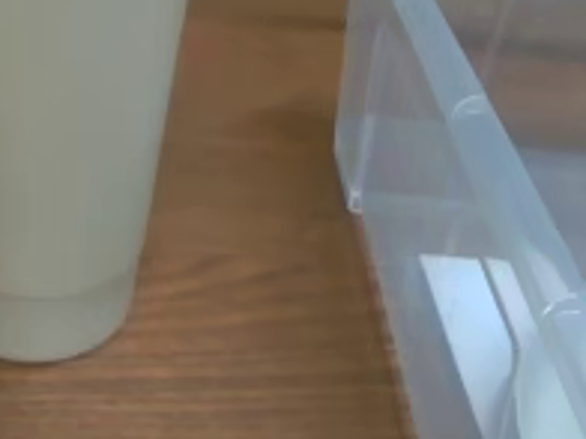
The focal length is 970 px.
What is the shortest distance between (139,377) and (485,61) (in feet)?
0.825

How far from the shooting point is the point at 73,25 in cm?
25.6

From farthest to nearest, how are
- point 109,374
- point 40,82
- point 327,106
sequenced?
1. point 327,106
2. point 109,374
3. point 40,82

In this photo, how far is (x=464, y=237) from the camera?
276mm

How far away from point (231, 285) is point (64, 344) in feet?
0.255

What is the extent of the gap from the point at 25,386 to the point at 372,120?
17.1 cm

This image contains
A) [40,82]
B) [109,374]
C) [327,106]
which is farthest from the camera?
[327,106]

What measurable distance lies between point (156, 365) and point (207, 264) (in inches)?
2.50

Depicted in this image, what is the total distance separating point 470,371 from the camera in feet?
0.925

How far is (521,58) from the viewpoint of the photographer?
49.0 centimetres

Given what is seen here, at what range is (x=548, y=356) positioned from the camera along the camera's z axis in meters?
0.205

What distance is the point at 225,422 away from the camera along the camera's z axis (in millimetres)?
332

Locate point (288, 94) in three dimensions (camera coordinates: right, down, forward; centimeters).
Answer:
(-0.3, -7.0, 53.3)

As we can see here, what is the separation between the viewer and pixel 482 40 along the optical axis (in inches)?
19.06

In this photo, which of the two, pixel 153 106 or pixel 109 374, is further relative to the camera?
pixel 109 374

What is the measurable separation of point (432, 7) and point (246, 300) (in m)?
0.138

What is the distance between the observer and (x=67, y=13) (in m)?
0.253

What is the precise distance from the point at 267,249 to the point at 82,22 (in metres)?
0.176

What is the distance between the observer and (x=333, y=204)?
0.450 metres

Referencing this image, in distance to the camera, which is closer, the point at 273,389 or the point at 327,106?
the point at 273,389

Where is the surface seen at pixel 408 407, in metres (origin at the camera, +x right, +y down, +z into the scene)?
(0.040, 0.066, 0.352)

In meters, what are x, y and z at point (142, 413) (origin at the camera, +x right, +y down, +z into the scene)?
(-0.050, 0.064, 0.329)
